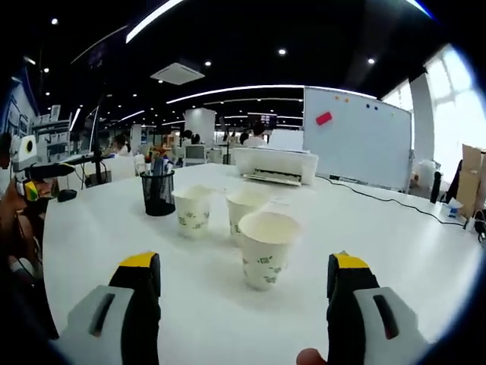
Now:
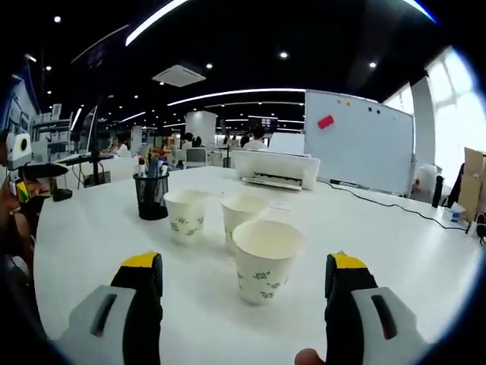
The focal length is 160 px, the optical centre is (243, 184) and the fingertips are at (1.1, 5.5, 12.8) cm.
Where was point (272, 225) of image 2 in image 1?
[273, 216]
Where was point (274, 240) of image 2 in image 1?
[275, 229]
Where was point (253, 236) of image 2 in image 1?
[257, 226]
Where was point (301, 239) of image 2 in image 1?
[299, 228]
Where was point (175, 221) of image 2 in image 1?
[183, 216]
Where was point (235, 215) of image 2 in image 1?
[237, 209]
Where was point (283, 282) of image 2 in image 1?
[284, 267]
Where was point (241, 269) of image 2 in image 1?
[246, 256]
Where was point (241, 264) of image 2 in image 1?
[246, 251]
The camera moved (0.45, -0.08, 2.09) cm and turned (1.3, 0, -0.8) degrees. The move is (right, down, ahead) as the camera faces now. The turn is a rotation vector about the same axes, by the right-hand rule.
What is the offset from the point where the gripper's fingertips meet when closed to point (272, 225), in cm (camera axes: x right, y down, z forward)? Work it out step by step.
In image 1: (273, 216)
Lens distortion: small
Corrected for the turn = (273, 216) rotated by (-1.3, 0, 0.8) degrees = (273, 220)
Shift in y = 220 − 225 = -5 px, too small to triangulate
Estimated depth ≈ 17.4 cm
Right of the camera = (x − centre x) × depth ÷ focal length = (272 − 243) × 17.4 ÷ 160 = 3.2 cm
Down from the camera = (y − centre y) × depth ÷ focal length = (225 − 184) × 17.4 ÷ 160 = 4.5 cm
From the fingertips = (right, down, depth) − fingertips = (3.2, 4.5, 17.4) − (1.1, 5.5, 12.8) = (2.1, -1.0, 4.6) cm
Would closing now pinch that exact spot? no
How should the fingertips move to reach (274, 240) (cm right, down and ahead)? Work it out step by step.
In image 1: (275, 229)
Lens distortion: small
Corrected for the turn = (275, 229) rotated by (-1.3, 0, 0.8) degrees = (275, 233)
Shift in y = 233 − 240 = -7 px, too small to triangulate
Estimated depth ≈ 15.1 cm
Right of the camera ≈ 3.1 cm
Down from the camera ≈ 5.5 cm
From the fingertips = (right, down, depth) − fingertips = (3.1, 5.5, 15.1) − (1.1, 5.5, 12.8) = (2.0, 0.0, 2.3) cm
Would closing now pinch that exact spot? no
